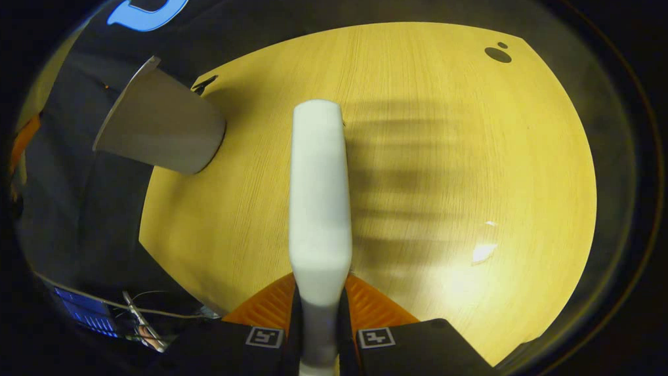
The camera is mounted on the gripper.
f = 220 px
Say how much deeper point (259,230) sits than point (420,136). (Unit: inches) Leave out the unit. -> 1.8
Seen from the camera, which is farther off, point (259,234) or point (203,164)? -> point (203,164)
Find the real distance, not the image one, between point (447,59) and point (259,230). (Unit: inches) Leave out the unit. -> 16.6
the depth at point (348,50)? (Unit: inches) Leave out the unit. -> 11.7
Check if point (394,325) is closer to camera than point (447,59). -> Yes
